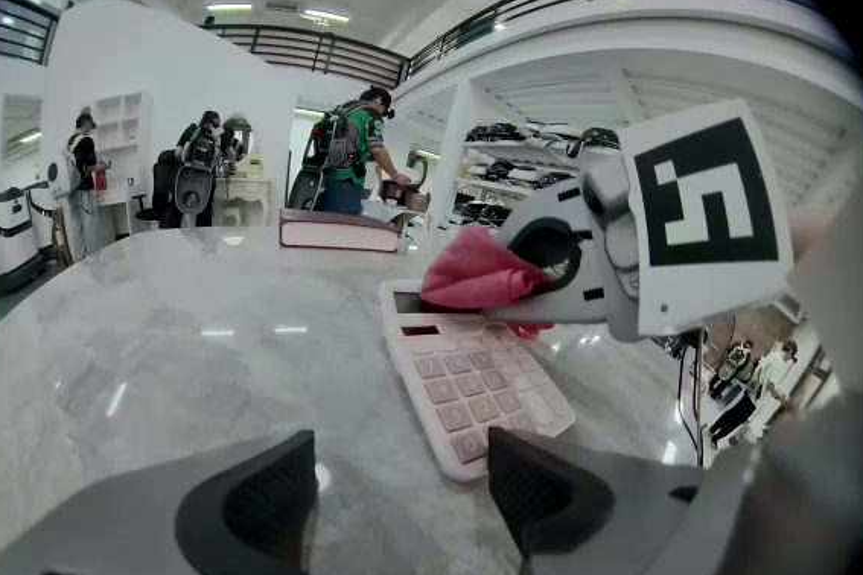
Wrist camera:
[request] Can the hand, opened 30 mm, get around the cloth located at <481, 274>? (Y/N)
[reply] N
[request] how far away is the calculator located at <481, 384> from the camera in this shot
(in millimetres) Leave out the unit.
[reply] 141
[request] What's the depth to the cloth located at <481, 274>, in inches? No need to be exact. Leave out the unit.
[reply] 6
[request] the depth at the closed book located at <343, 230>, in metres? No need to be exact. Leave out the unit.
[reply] 0.38
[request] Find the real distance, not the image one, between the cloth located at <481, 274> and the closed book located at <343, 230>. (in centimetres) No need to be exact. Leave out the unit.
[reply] 31
